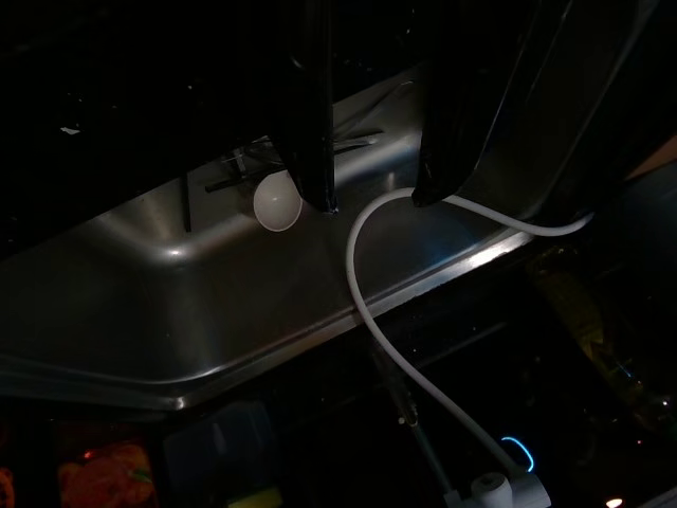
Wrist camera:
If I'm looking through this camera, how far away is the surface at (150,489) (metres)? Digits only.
0.470
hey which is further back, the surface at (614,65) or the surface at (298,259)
surface at (298,259)
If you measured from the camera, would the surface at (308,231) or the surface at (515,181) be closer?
surface at (515,181)
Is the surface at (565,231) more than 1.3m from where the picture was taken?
no
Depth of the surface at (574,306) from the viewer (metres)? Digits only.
0.564
